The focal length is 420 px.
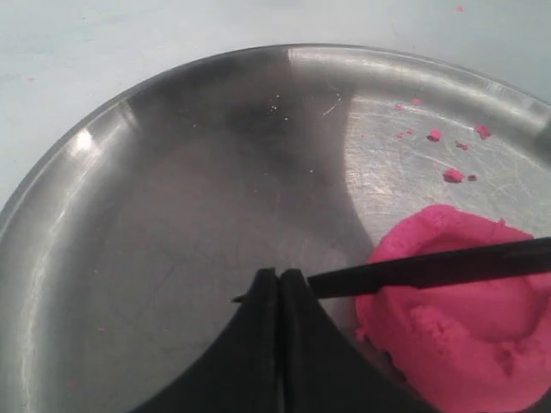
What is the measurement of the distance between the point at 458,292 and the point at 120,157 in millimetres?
132

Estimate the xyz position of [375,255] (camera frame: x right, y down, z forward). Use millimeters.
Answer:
(34, 23, 141)

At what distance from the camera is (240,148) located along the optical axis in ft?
0.636

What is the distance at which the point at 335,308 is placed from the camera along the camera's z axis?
145 mm

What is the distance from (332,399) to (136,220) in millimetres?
118

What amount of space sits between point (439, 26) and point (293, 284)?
10.41 inches

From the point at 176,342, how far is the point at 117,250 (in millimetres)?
40

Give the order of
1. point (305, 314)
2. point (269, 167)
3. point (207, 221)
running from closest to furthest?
point (305, 314)
point (207, 221)
point (269, 167)

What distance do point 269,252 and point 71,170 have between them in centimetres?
7.9

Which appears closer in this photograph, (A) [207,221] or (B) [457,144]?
(A) [207,221]

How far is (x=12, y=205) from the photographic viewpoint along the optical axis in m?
0.141

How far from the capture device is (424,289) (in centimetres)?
12.9

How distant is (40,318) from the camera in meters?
0.128

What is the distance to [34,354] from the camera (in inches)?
4.78

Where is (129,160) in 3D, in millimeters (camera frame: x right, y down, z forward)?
(-59, -11, 173)

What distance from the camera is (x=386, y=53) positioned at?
0.232 metres

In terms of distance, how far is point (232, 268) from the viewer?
0.152 meters

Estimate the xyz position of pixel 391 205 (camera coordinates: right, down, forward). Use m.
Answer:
(0.050, 0.008, 0.181)

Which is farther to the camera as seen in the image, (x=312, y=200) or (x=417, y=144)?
(x=417, y=144)

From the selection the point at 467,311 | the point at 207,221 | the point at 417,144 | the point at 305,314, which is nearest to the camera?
the point at 305,314

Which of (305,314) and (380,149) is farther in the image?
(380,149)

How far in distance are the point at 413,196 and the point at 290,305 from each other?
111 mm

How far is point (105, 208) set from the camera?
0.159 m
